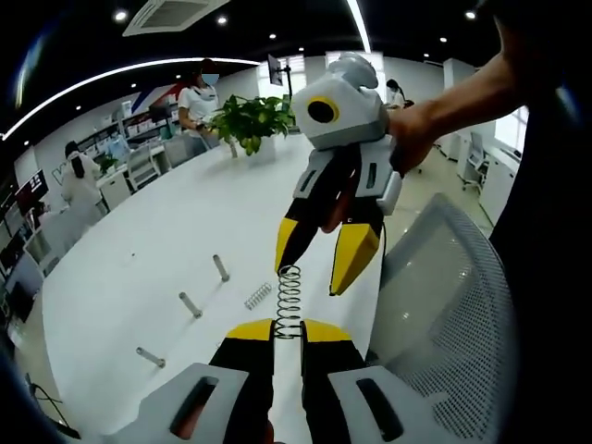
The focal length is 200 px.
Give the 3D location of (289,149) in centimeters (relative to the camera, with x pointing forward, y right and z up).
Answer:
(99.0, -1.6, 43.6)

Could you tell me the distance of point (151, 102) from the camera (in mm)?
3591

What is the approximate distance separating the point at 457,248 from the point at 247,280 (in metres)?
0.333

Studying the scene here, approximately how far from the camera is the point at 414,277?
259 millimetres

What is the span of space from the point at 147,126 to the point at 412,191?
20.181 ft

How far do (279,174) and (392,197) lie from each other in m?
0.617

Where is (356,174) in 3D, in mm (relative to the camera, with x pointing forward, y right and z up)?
(167, 59, 51)

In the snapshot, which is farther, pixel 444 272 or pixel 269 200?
pixel 269 200

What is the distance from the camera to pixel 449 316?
0.568 feet

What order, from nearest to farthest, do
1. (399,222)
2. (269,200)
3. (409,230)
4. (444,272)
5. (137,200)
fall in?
1. (444,272)
2. (409,230)
3. (269,200)
4. (137,200)
5. (399,222)

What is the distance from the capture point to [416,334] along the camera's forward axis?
0.205 meters

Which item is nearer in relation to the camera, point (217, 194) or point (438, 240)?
point (438, 240)

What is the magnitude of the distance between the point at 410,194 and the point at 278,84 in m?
2.066

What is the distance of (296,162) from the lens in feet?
2.622

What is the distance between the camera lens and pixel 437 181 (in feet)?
7.776

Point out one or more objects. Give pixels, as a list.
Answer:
- grey mesh chair (453,306)
- spring (289,296)

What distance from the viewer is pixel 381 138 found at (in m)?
0.140

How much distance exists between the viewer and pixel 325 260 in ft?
1.153
